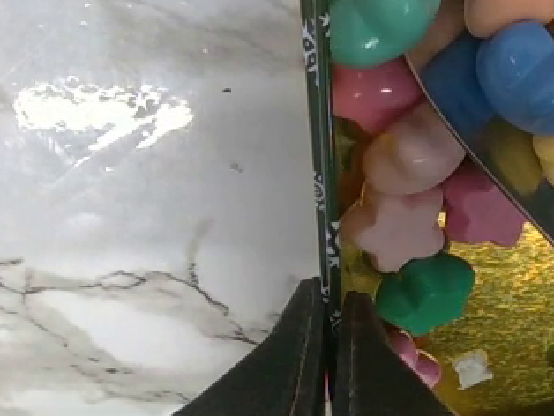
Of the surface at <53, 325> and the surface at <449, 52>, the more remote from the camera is the surface at <53, 325>.
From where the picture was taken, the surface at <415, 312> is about 0.156m away.
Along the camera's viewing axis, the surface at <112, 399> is 0.194m out.
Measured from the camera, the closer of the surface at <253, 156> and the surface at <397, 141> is the surface at <397, 141>.
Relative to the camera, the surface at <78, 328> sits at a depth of 0.183m.
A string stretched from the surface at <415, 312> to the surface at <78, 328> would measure 0.086m.
